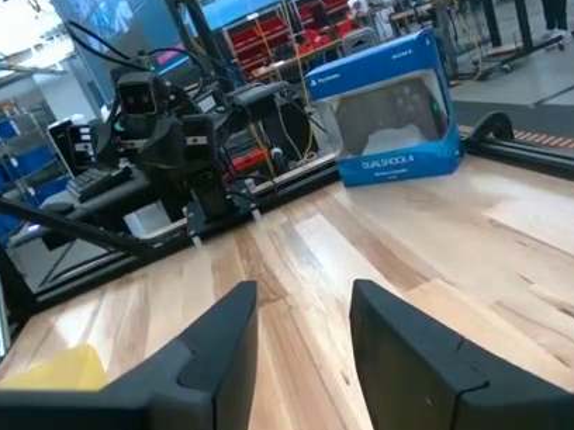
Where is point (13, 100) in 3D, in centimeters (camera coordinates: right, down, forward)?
(-286.8, -120.1, 458.9)

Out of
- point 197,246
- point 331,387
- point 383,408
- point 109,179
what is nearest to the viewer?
point 383,408

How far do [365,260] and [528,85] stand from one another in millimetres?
3856

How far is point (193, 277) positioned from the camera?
63.8cm

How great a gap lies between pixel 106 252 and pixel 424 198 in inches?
24.07

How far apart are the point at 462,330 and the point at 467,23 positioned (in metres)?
5.102

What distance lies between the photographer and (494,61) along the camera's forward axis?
4.651 metres

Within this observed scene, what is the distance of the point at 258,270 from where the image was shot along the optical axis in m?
0.584

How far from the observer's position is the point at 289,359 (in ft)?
1.290

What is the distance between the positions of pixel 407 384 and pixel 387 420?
0.014 metres

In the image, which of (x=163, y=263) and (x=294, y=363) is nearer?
(x=294, y=363)

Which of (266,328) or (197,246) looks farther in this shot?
(197,246)

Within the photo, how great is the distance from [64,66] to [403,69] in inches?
201.03

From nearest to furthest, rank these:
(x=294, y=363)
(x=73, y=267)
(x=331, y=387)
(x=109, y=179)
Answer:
1. (x=331, y=387)
2. (x=294, y=363)
3. (x=73, y=267)
4. (x=109, y=179)

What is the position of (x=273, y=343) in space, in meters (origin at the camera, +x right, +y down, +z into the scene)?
(-0.013, 0.120, 0.421)

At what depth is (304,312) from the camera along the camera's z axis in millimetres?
453

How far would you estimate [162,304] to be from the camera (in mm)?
596

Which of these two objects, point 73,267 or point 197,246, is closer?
point 197,246

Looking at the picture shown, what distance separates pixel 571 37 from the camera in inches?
181.21

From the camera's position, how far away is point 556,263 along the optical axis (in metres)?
0.384

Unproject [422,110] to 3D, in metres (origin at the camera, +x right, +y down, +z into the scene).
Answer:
(0.181, -0.141, 0.623)

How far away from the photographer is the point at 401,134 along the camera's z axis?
657 mm

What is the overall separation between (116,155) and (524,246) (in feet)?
1.573
